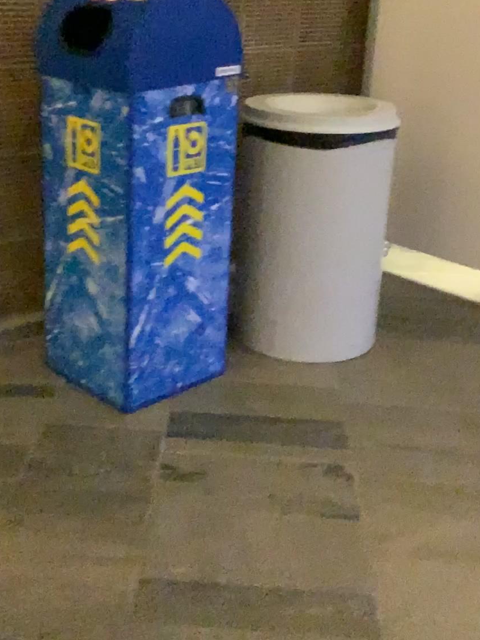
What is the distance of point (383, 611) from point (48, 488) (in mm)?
766

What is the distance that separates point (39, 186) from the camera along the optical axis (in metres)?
2.52

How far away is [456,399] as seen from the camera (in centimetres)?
257

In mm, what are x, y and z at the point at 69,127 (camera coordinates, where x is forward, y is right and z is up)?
(2243, -431, 487)

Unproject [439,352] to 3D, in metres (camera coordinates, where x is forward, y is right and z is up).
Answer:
(2.86, 0.61, -0.10)

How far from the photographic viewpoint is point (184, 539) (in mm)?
1908

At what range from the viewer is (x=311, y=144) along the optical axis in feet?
8.15

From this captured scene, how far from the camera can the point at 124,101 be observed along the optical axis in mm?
2060

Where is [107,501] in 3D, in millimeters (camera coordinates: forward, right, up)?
(2012, -289, -392)

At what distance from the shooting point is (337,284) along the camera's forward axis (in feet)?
8.55

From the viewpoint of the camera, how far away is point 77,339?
2444 mm

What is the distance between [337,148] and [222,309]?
548 millimetres

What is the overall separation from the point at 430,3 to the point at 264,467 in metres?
1.71

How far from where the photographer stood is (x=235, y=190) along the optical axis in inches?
113

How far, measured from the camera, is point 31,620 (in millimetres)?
1652

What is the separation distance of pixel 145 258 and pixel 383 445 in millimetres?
750
